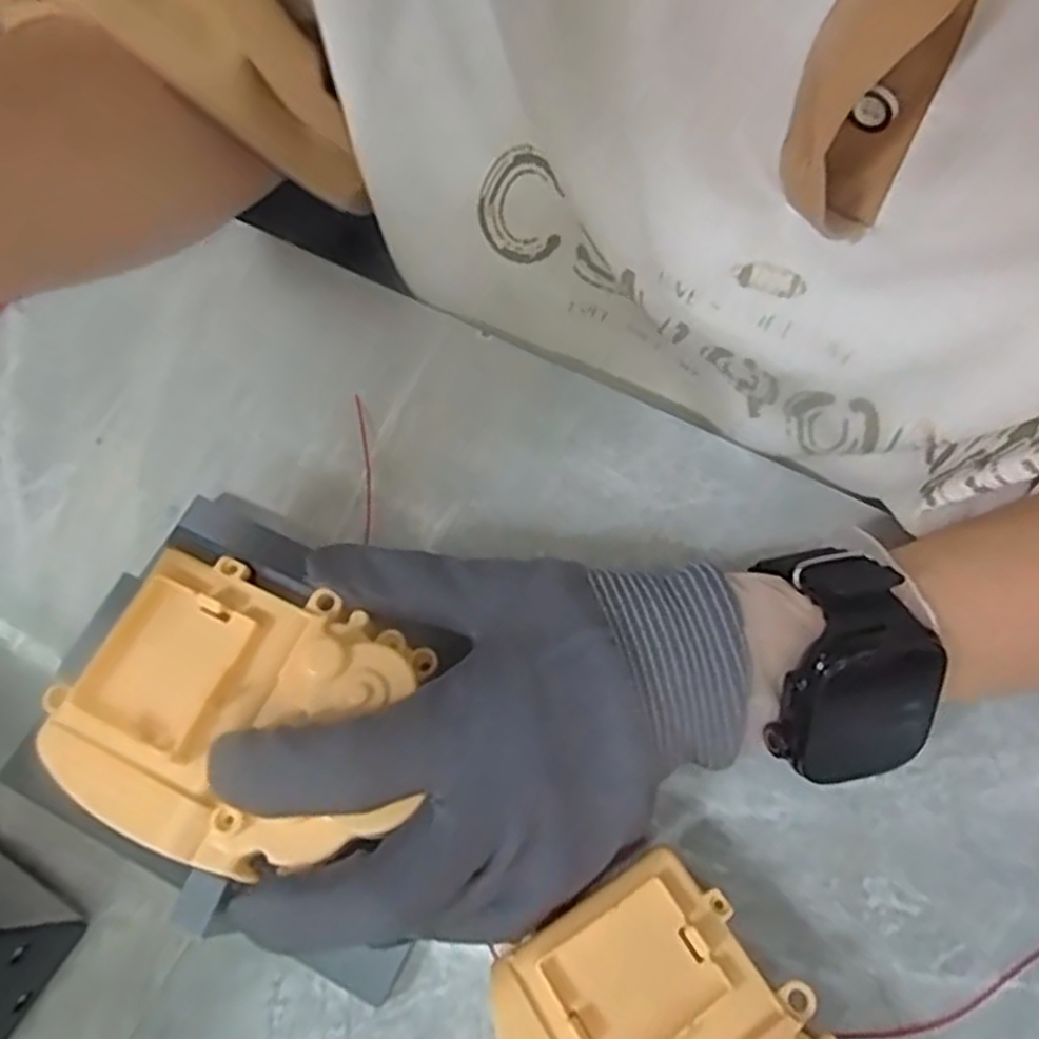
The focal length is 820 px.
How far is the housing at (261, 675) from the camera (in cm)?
21.4
